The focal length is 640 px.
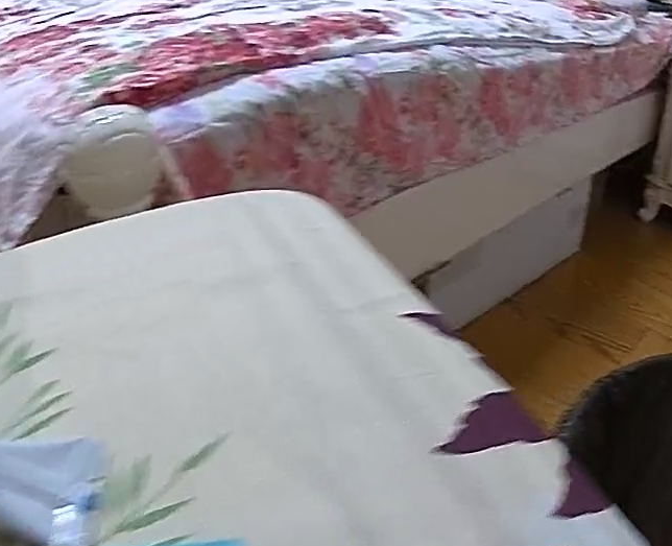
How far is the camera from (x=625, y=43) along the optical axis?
1327 millimetres

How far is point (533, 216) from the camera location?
53.25 inches

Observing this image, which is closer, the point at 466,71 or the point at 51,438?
the point at 51,438

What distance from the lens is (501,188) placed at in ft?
3.73

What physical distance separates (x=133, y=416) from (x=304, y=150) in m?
0.56

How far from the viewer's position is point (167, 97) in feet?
2.10

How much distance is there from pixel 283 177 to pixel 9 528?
0.60m

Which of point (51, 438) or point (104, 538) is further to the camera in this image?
point (51, 438)

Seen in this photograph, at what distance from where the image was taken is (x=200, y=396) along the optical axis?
22.7 cm

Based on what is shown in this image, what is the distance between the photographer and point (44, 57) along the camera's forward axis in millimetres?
775

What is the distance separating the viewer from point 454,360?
0.818 feet

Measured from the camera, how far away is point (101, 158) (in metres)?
0.52

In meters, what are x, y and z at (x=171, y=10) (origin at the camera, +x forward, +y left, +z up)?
(1.120, 0.300, 0.509)

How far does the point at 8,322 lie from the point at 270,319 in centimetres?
12.4

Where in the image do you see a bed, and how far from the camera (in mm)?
(270, 68), 731 mm

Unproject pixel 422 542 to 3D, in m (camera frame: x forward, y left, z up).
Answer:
(0.173, -0.026, -0.077)

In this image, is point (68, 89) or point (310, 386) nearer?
point (310, 386)

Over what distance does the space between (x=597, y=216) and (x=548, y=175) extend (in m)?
0.61
